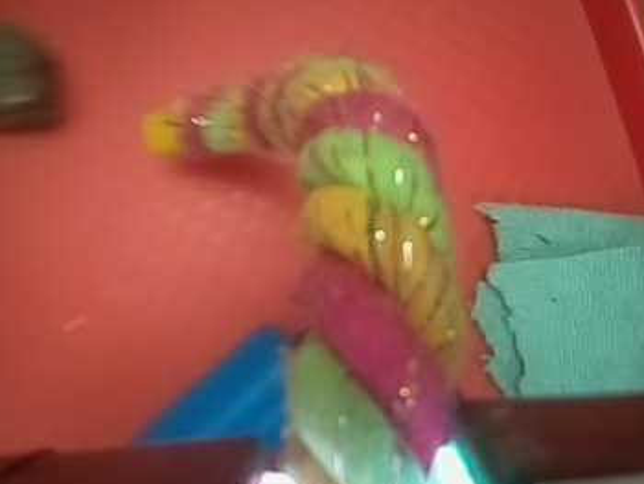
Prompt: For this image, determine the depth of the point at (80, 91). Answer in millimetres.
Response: Estimated at 212 millimetres.

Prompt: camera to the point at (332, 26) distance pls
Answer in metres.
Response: It's about 0.216 metres away.

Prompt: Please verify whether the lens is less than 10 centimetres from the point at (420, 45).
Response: no

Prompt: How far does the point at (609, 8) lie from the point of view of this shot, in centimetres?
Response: I'd say 21.2 centimetres.

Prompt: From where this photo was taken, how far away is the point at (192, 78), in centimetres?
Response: Its depth is about 21.4 centimetres.

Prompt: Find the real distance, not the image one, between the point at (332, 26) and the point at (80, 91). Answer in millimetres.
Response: Somewhere around 89 millimetres.

